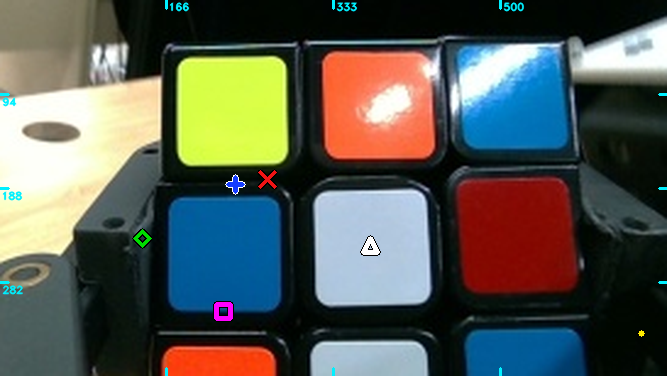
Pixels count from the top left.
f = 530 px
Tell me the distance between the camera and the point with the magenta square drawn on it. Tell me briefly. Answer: Roughly 79 mm.
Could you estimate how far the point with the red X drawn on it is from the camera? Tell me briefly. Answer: I'd estimate 82 mm.
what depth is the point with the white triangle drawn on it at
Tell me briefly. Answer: 80 mm, roughly.
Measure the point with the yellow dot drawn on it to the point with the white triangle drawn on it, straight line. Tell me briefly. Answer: ~41 mm
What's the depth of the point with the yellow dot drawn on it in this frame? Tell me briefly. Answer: Estimated at 81 mm.
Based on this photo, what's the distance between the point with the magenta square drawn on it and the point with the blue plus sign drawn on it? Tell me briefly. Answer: Just about 19 mm.
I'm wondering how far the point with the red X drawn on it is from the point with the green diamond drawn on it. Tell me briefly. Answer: Close to 20 mm.
